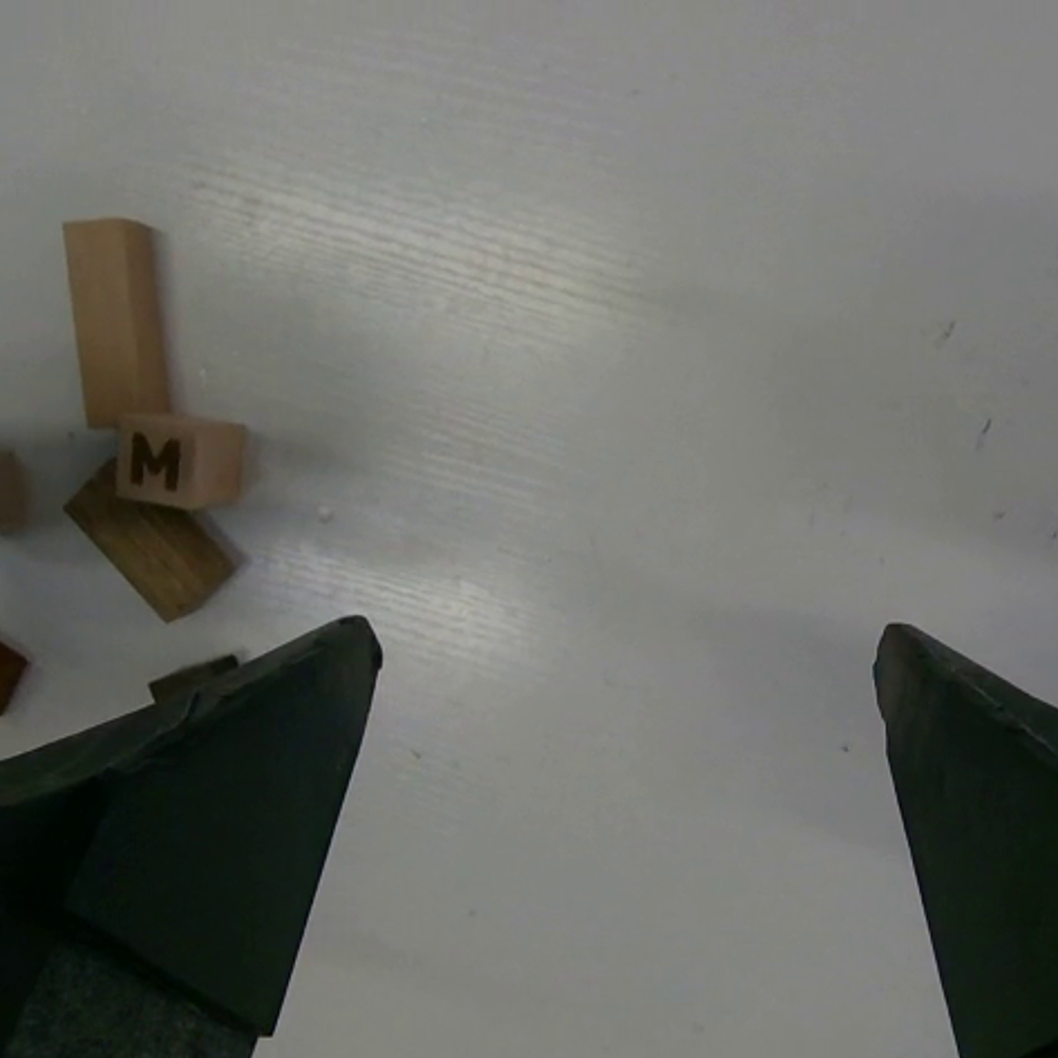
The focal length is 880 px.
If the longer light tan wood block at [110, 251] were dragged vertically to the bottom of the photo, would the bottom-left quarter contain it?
yes
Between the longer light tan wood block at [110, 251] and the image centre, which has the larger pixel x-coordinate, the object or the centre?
the centre
